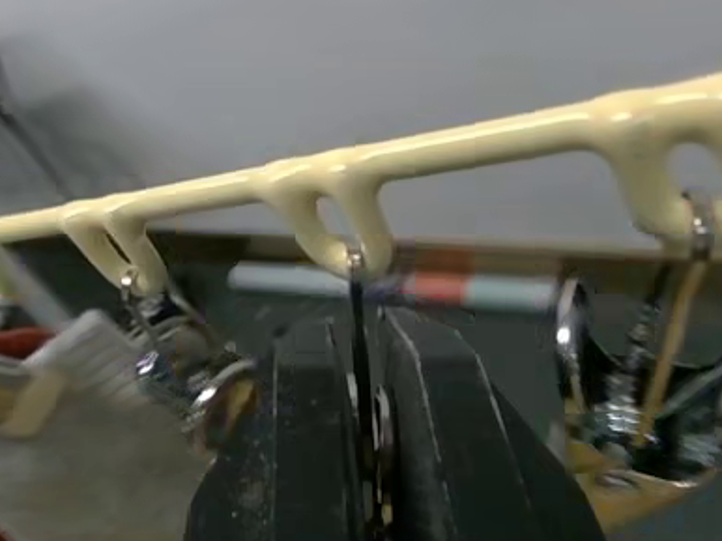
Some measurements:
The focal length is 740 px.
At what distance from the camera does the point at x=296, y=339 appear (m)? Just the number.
0.085
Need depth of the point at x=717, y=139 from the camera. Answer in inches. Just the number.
3.1
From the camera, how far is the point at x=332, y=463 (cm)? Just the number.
6.8
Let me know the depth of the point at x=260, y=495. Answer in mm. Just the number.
65
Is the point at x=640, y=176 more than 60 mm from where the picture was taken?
yes
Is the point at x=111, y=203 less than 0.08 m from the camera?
no
